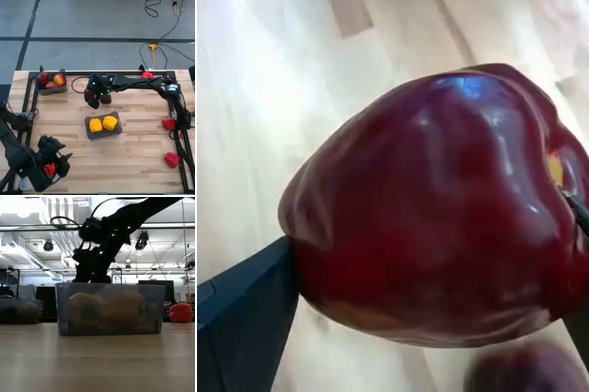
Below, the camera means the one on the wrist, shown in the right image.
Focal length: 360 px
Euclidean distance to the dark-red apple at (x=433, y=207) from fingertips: 1.6 in
